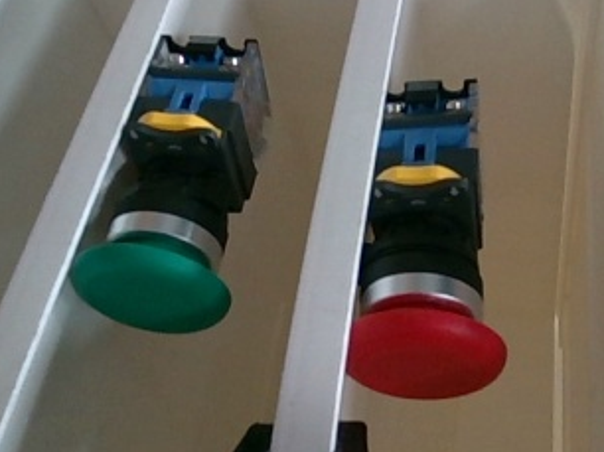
> Where in the image do you see the green-capped button, and how far from the camera (in cm)?
(176,218), 18.3 cm
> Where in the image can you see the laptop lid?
This photo doesn't show any laptop lid.
> Could you check if point (48,429) is closer to the camera than 8.8 cm? True or false?
False.
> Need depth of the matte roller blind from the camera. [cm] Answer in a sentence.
This photo doesn't show any matte roller blind.
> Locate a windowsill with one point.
I don't see the windowsill anywhere in the frame.
